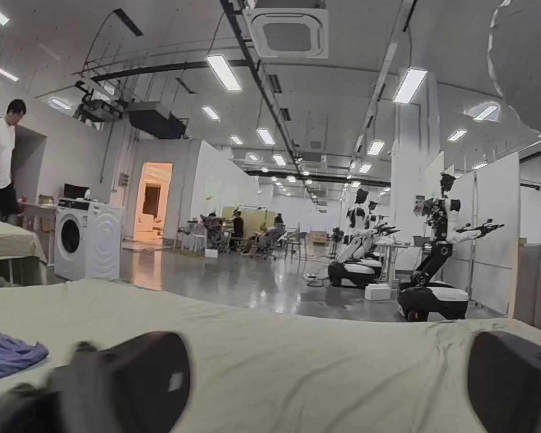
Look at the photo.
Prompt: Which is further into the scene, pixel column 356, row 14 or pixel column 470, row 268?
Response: pixel column 356, row 14

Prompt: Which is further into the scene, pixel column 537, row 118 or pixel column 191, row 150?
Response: pixel column 191, row 150

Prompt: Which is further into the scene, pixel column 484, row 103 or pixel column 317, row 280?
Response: pixel column 484, row 103

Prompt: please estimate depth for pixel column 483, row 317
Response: approximately 2.17 meters

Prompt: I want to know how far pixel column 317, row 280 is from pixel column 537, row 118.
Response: approximately 3.81 meters

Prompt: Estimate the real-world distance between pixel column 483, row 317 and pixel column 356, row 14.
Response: approximately 5.88 meters

